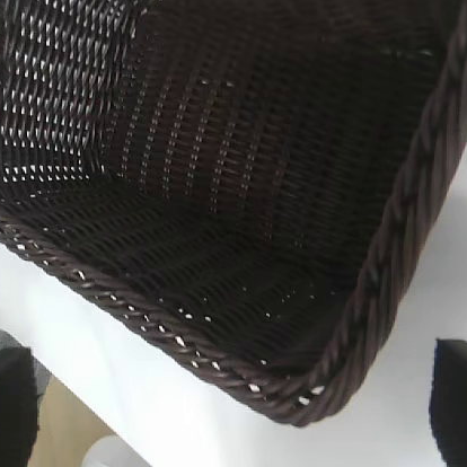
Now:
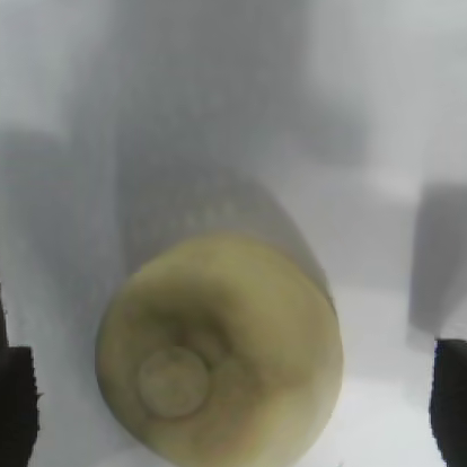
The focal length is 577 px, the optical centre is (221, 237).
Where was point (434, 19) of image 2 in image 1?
out of view
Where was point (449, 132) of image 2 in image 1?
out of view
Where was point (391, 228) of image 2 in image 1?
out of view
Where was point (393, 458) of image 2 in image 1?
out of view
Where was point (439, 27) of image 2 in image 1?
out of view
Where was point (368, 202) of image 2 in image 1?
out of view
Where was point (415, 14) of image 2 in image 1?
out of view
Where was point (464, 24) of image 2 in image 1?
out of view
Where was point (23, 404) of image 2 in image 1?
on the gripper
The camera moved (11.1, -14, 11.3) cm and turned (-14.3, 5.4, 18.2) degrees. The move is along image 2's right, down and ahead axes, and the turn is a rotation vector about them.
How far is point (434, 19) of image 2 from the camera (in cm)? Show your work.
Same point in image 1: out of view, so can't triangulate
Depth ≈ 13.2 cm
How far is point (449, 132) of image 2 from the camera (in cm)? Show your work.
Same point in image 1: out of view, so can't triangulate
Depth ≈ 13.6 cm
